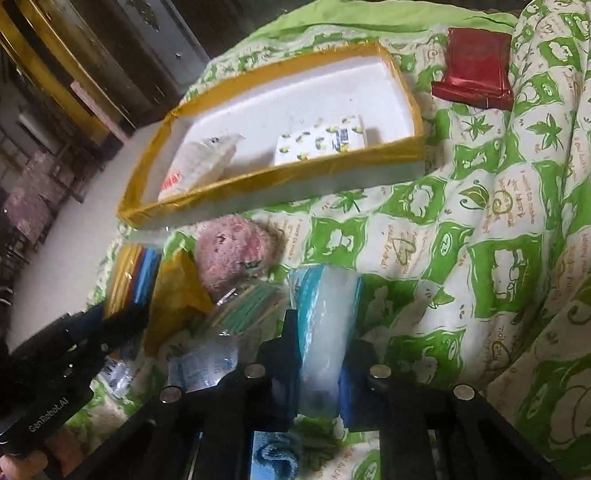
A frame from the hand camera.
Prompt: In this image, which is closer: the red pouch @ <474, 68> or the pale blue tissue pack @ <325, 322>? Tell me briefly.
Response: The pale blue tissue pack, it seems.

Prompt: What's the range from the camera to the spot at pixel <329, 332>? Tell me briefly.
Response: Roughly 86 millimetres.

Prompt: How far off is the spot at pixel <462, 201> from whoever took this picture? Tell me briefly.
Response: 146 millimetres, roughly.

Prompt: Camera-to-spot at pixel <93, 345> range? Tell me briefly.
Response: Depth: 119 millimetres.

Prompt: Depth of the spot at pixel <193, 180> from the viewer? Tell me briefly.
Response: Somewhere near 203 millimetres.

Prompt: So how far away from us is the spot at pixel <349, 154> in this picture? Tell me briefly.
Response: 163 millimetres or so.

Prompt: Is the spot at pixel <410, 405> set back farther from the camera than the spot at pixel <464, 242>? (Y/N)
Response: N

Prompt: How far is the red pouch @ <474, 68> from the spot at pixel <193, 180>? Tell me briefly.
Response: Estimated: 275 millimetres.

